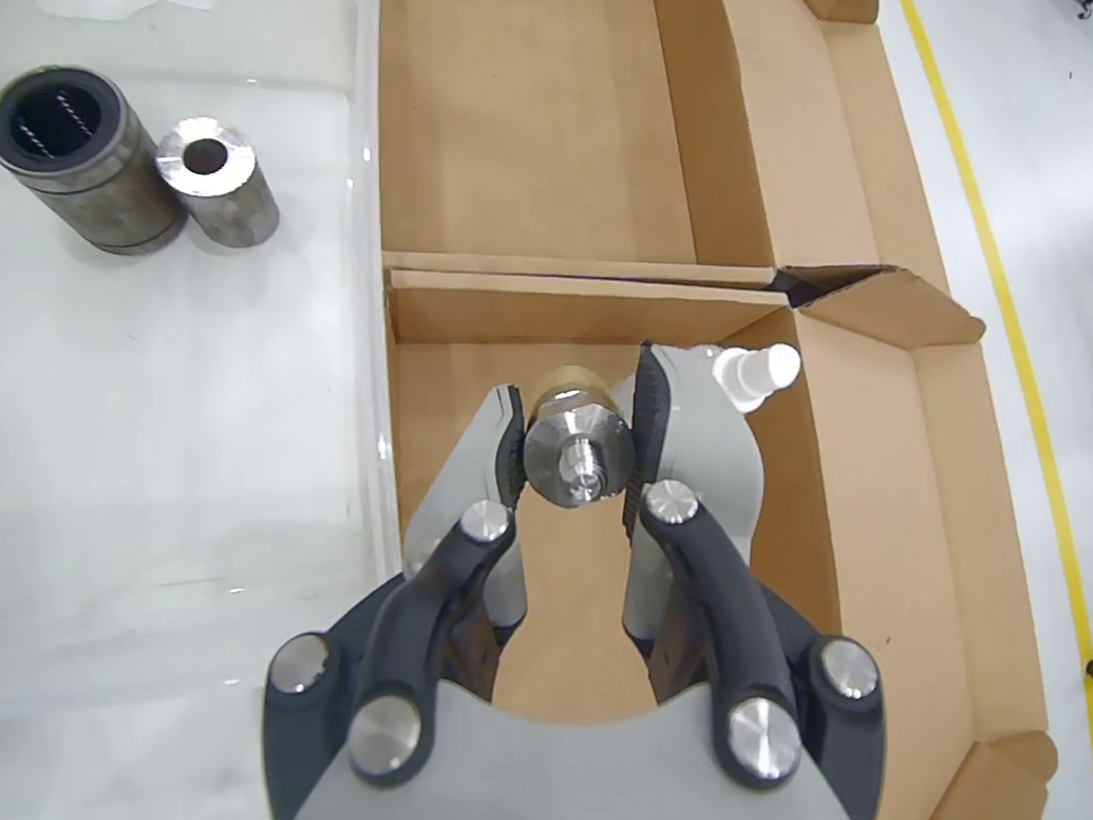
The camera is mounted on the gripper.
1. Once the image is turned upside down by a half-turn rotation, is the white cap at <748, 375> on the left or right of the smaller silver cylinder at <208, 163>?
left
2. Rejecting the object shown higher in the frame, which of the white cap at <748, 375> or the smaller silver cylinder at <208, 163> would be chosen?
the white cap
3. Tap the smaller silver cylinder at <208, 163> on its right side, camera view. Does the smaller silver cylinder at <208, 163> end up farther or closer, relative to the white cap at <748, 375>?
farther
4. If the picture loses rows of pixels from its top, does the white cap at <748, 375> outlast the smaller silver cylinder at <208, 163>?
yes
